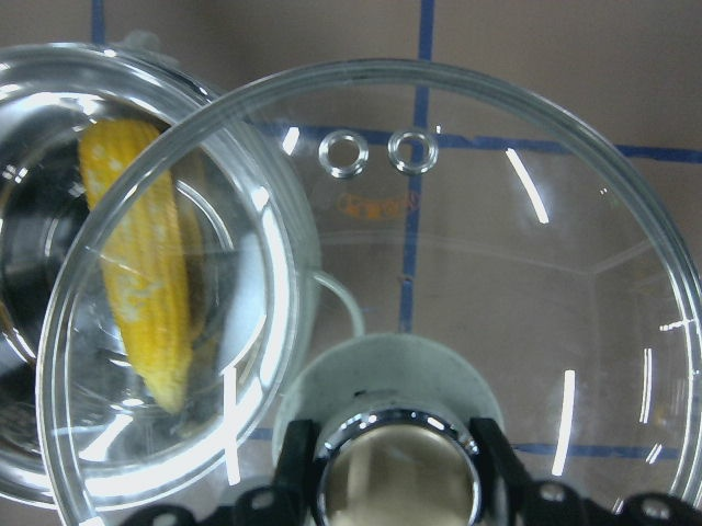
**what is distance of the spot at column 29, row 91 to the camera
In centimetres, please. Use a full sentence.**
The camera is separated from the spot at column 29, row 91 by 26.9 cm.

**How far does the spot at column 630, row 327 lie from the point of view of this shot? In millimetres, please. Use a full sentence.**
From the viewpoint of this photo, the spot at column 630, row 327 is 395 mm away.

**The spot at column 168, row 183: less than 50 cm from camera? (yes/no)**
Yes.

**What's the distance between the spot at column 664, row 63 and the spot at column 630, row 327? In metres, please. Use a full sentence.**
The spot at column 664, row 63 and the spot at column 630, row 327 sit about 0.201 m from each other.

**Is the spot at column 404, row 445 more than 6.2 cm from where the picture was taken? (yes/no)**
Yes.

